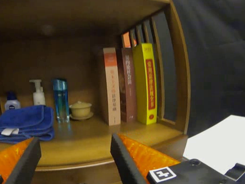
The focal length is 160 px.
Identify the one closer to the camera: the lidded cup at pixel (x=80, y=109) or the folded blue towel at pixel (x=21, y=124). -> the folded blue towel
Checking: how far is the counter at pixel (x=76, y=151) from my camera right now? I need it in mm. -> approx. 317 mm
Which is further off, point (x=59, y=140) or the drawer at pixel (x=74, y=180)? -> point (x=59, y=140)
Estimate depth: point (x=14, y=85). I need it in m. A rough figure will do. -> approx. 0.49 m
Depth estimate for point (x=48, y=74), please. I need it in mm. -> approx. 545 mm
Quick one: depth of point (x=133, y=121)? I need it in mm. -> approx. 523 mm
